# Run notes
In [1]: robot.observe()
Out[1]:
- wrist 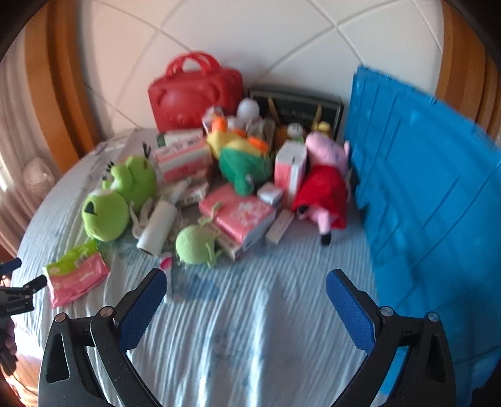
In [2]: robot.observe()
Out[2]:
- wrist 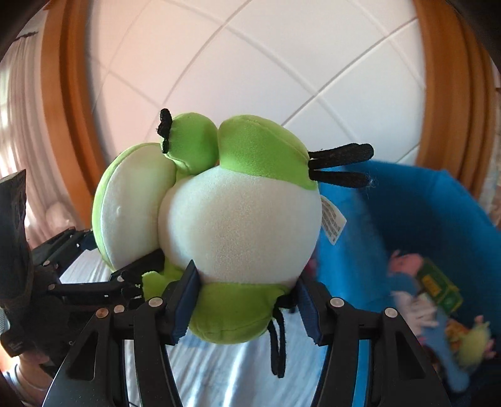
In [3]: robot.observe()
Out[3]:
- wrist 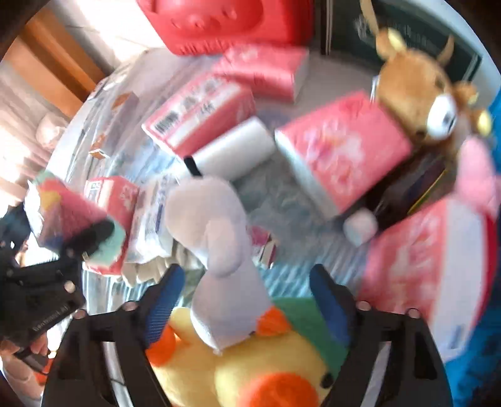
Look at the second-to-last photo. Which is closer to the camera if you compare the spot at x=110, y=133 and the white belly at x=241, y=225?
the white belly at x=241, y=225
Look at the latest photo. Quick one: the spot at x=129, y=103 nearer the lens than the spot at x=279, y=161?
no
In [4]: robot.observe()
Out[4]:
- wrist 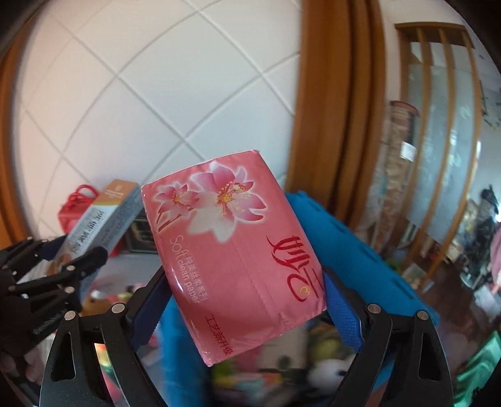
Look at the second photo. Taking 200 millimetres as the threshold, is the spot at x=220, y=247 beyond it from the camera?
no
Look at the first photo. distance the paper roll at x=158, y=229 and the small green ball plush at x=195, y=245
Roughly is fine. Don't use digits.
eighty-one millimetres
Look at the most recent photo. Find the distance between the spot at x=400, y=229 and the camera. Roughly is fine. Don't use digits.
one thousand seventy-four millimetres
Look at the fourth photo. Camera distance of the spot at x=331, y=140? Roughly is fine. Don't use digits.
seven hundred millimetres
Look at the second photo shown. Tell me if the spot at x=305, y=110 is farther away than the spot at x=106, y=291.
yes
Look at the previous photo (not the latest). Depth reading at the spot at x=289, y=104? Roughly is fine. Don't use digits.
two hundred six millimetres
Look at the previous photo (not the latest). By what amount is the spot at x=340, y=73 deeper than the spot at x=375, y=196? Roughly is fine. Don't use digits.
fifty-nine millimetres
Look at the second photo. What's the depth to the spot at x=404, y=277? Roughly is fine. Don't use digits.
three hundred thirty-five millimetres
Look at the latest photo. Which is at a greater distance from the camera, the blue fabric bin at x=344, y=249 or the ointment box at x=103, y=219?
the blue fabric bin
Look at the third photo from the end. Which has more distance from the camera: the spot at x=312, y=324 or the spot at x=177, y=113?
the spot at x=177, y=113
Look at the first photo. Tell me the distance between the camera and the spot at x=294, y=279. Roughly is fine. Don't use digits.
two hundred ninety-six millimetres
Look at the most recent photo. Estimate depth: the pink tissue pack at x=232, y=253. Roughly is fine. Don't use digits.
ninety-nine millimetres
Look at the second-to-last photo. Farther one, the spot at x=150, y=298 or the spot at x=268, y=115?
the spot at x=268, y=115
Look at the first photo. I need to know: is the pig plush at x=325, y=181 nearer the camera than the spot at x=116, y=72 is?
yes
